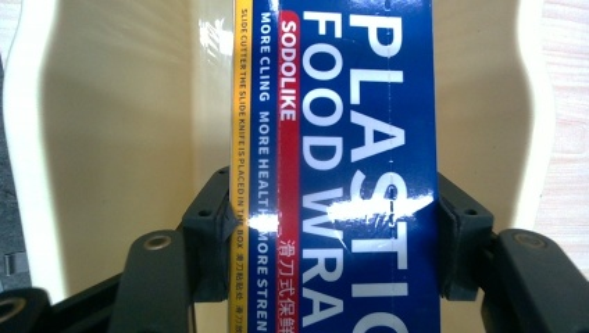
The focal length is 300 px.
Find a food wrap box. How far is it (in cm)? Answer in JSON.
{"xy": [334, 178], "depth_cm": 7.7}
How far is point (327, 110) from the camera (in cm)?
7.7
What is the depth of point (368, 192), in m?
0.08
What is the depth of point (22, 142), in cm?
8.2
